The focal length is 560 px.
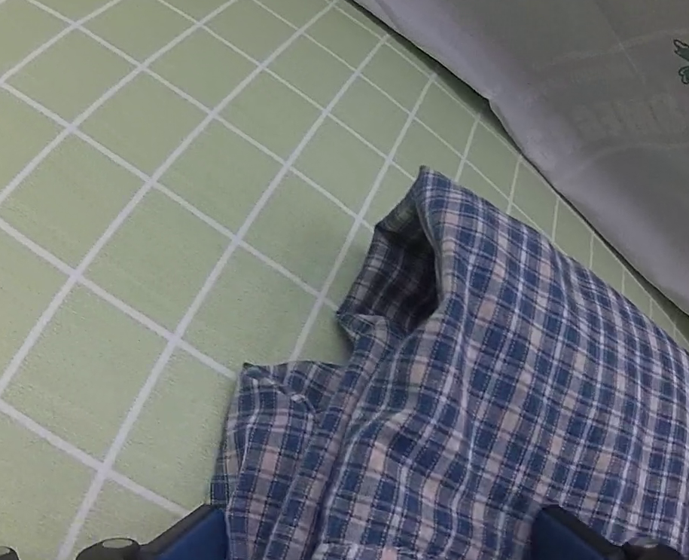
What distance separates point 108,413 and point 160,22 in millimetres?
140

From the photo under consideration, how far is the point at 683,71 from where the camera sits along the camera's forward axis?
0.250 meters

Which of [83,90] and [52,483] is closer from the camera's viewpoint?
[52,483]

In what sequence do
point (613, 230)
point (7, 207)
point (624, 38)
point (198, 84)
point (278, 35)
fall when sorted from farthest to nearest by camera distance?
point (613, 230) → point (624, 38) → point (278, 35) → point (198, 84) → point (7, 207)

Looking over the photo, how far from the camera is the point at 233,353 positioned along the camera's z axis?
0.461 feet

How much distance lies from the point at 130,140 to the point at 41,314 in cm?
6.0

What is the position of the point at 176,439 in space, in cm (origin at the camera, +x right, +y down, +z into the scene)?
(-3.9, 3.5, 12.2)

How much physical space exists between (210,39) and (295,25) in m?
0.047

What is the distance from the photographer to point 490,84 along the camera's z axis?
0.296m

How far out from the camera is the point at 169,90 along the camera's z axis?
16.8 centimetres

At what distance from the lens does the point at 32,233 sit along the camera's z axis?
0.407 ft

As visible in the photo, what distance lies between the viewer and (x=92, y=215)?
0.444 ft

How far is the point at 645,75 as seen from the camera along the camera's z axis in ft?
0.874

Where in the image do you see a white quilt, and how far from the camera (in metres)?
(682, 22), 0.231 metres

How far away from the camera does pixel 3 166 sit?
0.126 m

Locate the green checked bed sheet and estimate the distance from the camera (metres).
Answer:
[4,209], 0.122 metres

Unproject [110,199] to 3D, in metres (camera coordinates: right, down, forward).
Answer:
(-0.062, -0.023, 0.140)

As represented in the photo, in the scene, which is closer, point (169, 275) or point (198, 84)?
point (169, 275)

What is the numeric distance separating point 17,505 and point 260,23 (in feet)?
0.624
